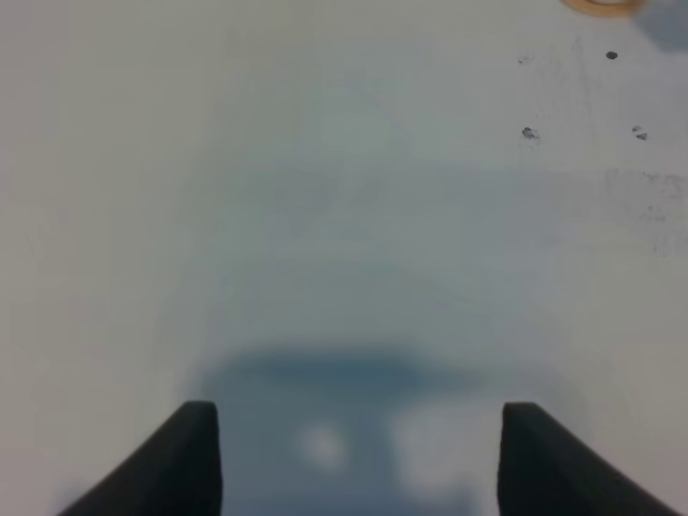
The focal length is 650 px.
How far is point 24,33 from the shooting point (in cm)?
42.4

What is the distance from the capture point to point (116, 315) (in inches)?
12.89

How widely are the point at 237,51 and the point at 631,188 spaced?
262 mm

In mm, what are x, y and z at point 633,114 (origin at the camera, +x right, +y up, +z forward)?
(184, 96, 427)

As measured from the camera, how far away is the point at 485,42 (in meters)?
0.451

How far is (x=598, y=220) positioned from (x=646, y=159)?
6.3 cm

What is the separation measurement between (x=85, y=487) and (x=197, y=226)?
0.464ft

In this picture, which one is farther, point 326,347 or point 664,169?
point 664,169

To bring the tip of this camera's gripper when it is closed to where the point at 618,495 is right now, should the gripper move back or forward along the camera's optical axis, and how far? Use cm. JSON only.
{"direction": "back", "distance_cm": 3.6}

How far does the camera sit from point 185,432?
104mm

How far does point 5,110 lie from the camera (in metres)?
0.390

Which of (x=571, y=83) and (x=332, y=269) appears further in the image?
(x=571, y=83)

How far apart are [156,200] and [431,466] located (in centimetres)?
20.4

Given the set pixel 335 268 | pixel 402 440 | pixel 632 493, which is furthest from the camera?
pixel 335 268

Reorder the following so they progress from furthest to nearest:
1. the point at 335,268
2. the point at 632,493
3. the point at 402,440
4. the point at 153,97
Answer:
the point at 153,97, the point at 335,268, the point at 402,440, the point at 632,493

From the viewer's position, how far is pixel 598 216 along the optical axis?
0.382 m

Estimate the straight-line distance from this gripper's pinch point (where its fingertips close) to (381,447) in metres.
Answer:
0.187

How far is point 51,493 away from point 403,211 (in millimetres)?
224

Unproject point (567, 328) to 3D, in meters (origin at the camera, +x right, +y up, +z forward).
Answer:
(0.113, -0.035, 0.341)

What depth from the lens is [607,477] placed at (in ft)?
0.307

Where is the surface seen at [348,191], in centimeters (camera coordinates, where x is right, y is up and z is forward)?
(-0.1, 4.1, 37.7)

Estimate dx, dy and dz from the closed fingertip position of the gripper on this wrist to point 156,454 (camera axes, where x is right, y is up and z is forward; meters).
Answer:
(-0.032, 0.002, -0.026)

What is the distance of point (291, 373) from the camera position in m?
0.318

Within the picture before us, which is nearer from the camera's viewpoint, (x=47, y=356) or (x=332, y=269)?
(x=47, y=356)

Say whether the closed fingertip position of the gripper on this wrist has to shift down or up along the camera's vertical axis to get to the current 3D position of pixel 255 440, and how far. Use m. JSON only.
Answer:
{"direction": "down", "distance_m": 0.051}

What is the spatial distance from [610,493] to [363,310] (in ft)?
0.827

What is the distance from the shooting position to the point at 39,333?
319mm
